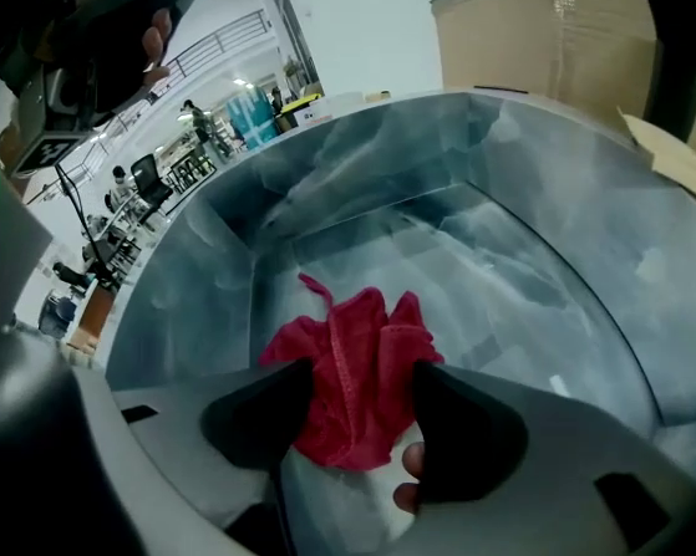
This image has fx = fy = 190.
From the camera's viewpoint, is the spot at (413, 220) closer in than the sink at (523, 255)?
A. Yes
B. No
B.
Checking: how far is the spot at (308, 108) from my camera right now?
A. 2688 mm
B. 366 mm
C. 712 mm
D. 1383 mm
D.
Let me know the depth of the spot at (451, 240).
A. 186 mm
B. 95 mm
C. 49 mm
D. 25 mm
A.
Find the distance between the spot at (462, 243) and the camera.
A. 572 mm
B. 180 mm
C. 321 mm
B.
